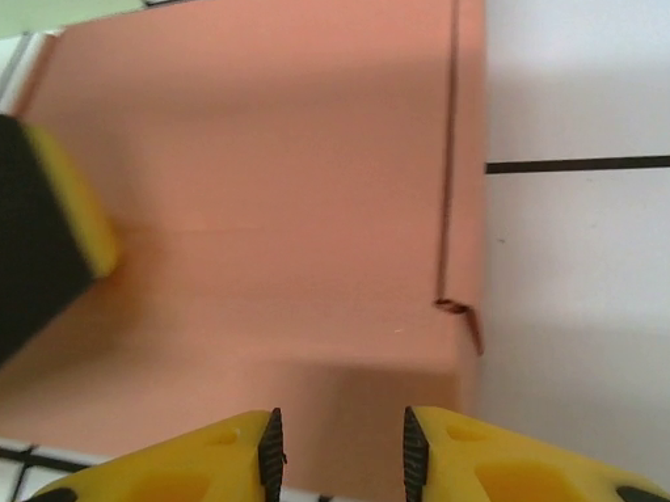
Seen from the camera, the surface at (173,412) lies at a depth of 12.2 cm.
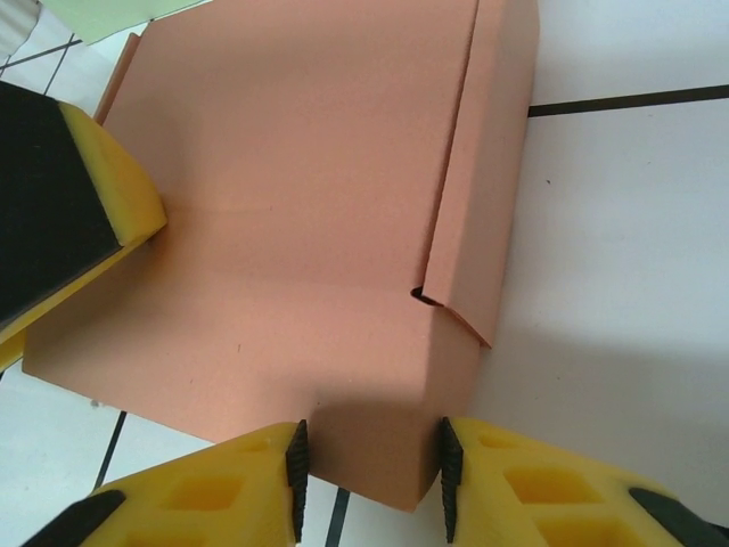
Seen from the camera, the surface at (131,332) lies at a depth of 12.5 cm.
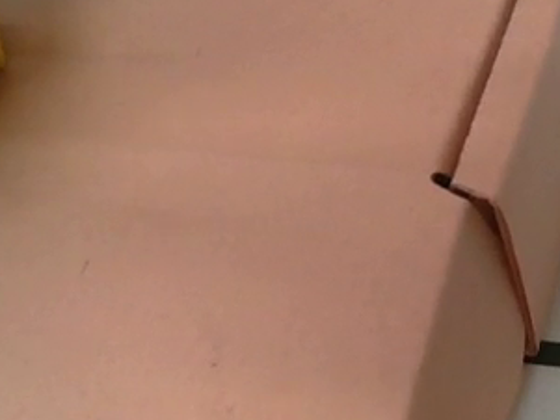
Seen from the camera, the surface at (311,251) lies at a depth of 7.7 cm.
